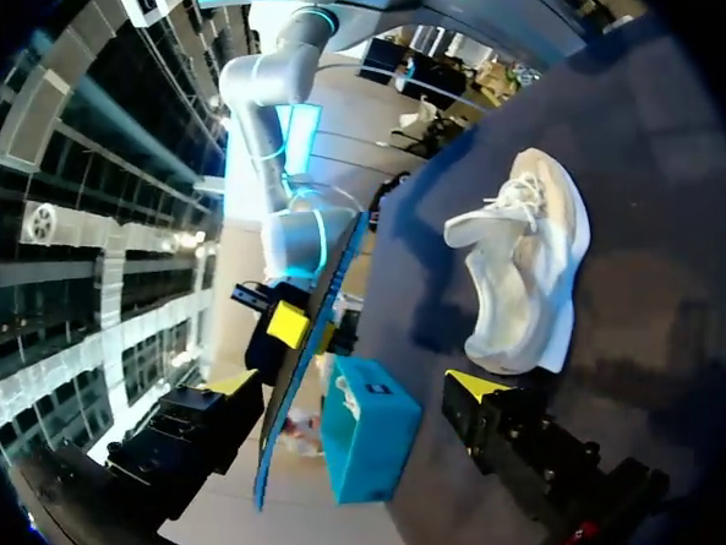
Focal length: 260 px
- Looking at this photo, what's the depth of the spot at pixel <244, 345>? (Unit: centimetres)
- 248 centimeters
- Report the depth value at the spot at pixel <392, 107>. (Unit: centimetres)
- 223 centimeters
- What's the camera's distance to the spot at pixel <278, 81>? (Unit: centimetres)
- 36 centimeters
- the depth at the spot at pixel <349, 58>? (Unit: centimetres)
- 218 centimeters
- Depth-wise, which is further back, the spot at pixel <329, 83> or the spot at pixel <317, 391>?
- The spot at pixel <317, 391>
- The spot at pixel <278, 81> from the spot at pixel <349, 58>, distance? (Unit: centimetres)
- 276 centimeters
